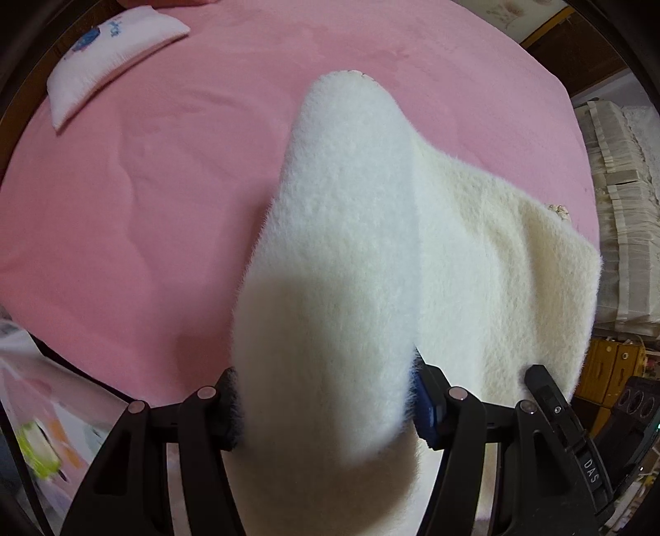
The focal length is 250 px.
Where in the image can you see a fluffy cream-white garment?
(342, 248)

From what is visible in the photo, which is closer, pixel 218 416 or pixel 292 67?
pixel 218 416

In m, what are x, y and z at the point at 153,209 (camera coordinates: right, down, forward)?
(-0.300, -0.118, 0.346)

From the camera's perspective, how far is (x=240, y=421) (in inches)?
2.96

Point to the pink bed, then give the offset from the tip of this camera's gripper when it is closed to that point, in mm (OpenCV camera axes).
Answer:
(144,198), offset (-324, -176, 213)

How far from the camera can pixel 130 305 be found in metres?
0.314

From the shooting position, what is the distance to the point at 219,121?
0.391 m

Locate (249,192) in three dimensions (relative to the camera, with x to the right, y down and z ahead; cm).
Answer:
(-13.2, -14.2, 38.9)

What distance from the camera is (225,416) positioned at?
0.072 metres

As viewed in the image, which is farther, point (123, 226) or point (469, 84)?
point (469, 84)

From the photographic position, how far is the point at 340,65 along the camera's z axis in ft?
1.438

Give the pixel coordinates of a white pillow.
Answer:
[111, 54]

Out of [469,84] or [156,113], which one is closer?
[156,113]

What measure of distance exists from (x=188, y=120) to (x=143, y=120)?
126 millimetres

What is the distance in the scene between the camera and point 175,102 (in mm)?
372

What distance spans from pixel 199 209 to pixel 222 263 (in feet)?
0.339

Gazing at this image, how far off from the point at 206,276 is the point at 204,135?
276mm

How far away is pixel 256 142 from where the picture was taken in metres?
0.403

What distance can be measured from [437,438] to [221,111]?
563 millimetres

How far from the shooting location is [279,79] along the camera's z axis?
413mm
